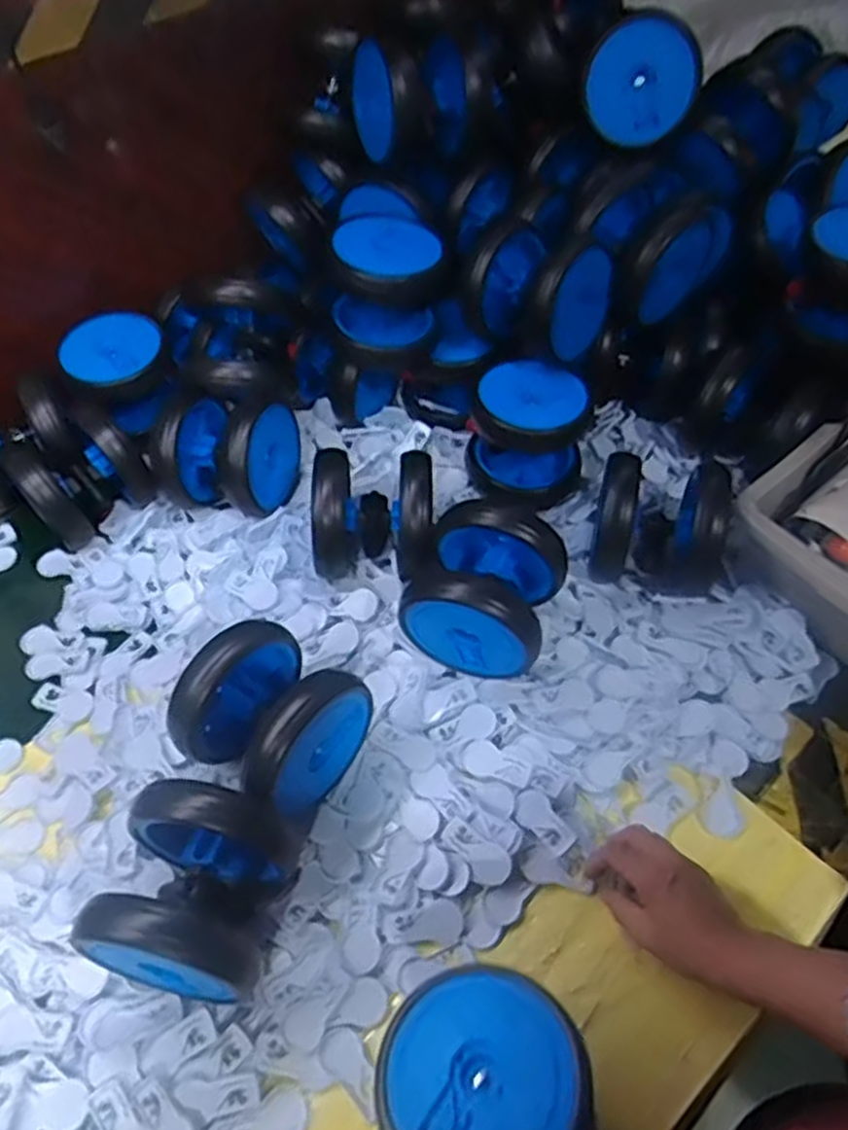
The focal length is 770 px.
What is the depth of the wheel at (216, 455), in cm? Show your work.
Edge pixels: (148, 455), (301, 455)
Actual size ≈ 17.3 cm
Size in the image = 301 - 148 = 153 px
Depth = focal length × actual size / size in the image = 770 × 17.3 / 153 = 87.1 cm
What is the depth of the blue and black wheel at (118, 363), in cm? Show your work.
Edge pixels: (56, 358), (167, 359)
Actual size ≈ 13.5 cm
Size in the image = √((167 - 56)² + (359 - 358)²) = 111 px
Depth = focal length × actual size / size in the image = 770 × 13.5 / 111 = 93.6 cm
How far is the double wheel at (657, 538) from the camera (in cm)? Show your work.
Edge pixels: (594, 524), (729, 524)
Actual size ≈ 14.0 cm
Size in the image = 729 - 594 = 135 px
Depth = focal length × actual size / size in the image = 770 × 14.0 / 135 = 79.9 cm
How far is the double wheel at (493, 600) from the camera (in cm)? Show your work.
Edge pixels: (512, 505), (454, 671)
Actual size ≈ 16.8 cm
Size in the image = √((512 - 454)² + (671 - 505)²) = 176 px
Depth = focal length × actual size / size in the image = 770 × 16.8 / 176 = 73.5 cm
